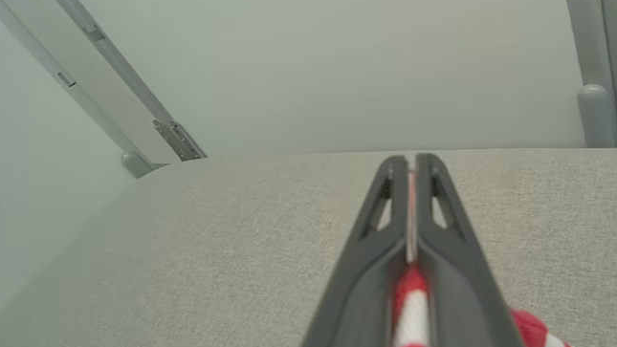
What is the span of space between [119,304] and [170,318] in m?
0.082

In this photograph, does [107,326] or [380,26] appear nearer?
[107,326]

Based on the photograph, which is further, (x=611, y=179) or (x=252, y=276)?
(x=252, y=276)

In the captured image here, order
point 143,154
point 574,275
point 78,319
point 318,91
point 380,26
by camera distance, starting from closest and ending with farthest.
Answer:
point 574,275 → point 78,319 → point 380,26 → point 318,91 → point 143,154

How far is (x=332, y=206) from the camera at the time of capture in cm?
43.0

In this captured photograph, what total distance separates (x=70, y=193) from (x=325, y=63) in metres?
0.614

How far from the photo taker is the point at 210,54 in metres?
0.913

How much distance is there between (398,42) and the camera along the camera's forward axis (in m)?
0.669

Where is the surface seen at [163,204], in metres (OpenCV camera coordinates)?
(-0.167, 0.034, 0.598)

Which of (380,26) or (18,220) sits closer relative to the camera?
(380,26)

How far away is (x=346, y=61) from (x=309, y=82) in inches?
4.07

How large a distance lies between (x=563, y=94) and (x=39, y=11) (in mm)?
969

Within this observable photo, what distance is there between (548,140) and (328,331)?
2.262 ft

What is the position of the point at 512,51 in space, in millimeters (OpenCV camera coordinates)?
(270, -162, 583)

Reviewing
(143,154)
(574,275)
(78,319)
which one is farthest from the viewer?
(143,154)

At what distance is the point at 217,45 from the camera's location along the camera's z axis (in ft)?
2.899

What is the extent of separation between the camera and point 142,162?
1144mm

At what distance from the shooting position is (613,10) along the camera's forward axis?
0.483 metres

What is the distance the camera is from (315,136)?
0.933m

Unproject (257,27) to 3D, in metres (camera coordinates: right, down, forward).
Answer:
(-0.084, -0.245, 0.797)

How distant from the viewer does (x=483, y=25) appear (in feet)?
1.898

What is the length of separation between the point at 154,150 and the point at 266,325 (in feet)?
2.914

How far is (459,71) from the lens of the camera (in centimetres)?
64.9
